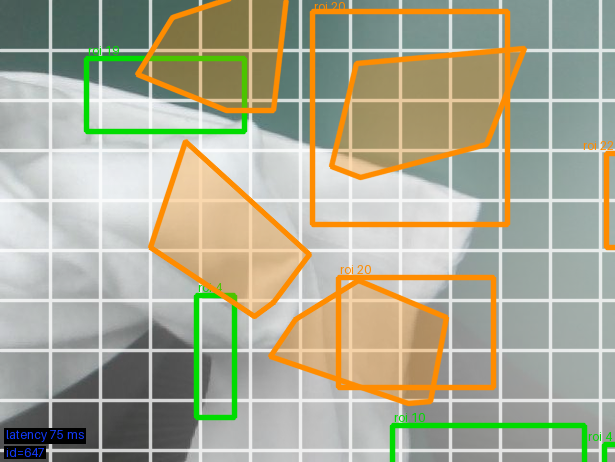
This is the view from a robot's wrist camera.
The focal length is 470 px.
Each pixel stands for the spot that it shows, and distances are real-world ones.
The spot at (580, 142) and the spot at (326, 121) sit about 5.6 cm from each other.
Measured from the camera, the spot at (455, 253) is 11.1 cm away.
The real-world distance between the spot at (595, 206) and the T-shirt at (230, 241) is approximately 8.1 cm.
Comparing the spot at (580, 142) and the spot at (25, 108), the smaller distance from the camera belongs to the spot at (580, 142).
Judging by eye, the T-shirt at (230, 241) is 11.6 cm from the camera.
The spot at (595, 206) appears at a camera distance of 10.1 cm.
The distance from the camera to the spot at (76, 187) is 11.5 cm.
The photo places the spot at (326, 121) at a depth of 11.9 cm.
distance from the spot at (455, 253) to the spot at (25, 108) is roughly 11.8 cm
